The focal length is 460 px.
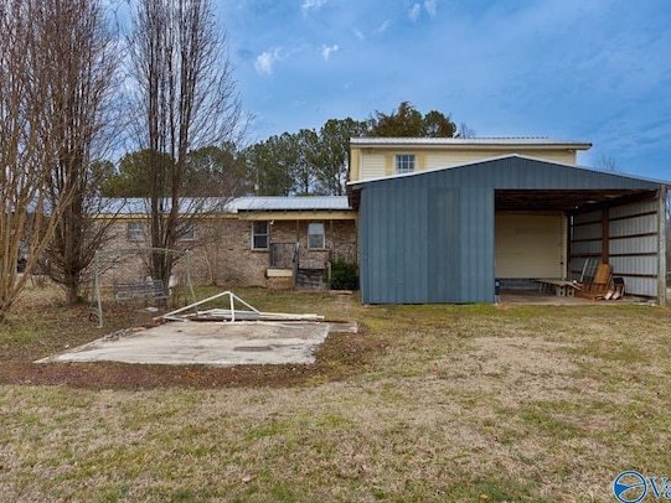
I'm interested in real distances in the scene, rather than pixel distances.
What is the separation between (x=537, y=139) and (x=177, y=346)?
50.8 feet

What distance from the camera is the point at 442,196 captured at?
1115 cm

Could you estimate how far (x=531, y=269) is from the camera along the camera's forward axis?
16281 millimetres

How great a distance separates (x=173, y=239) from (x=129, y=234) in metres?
6.69

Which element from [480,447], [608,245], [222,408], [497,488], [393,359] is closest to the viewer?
[497,488]

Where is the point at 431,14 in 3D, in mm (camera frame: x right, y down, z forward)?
(2733, -6787, 13209)

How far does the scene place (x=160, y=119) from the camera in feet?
37.3

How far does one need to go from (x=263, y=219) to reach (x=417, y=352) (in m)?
11.6

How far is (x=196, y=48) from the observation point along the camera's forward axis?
37.8 feet

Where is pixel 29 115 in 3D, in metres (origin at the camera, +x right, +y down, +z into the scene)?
(-5.26, -2.33, 8.08)

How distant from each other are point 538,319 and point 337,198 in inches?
472

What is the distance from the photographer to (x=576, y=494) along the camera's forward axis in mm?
2507

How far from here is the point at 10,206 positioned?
8.02 m

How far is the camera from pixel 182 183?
39.2ft

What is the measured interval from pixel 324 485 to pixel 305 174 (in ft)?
89.5

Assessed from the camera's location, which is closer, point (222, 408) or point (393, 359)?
point (222, 408)

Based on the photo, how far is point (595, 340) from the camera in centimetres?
703

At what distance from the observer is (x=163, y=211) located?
11807 millimetres

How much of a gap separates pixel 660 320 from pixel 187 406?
30.4 ft

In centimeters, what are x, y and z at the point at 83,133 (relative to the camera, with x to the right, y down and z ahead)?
(-533, -251, 993)

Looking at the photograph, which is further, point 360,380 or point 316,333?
point 316,333

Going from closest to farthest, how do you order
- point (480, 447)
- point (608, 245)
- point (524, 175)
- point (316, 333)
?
point (480, 447)
point (316, 333)
point (524, 175)
point (608, 245)

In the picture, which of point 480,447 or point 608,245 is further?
point 608,245
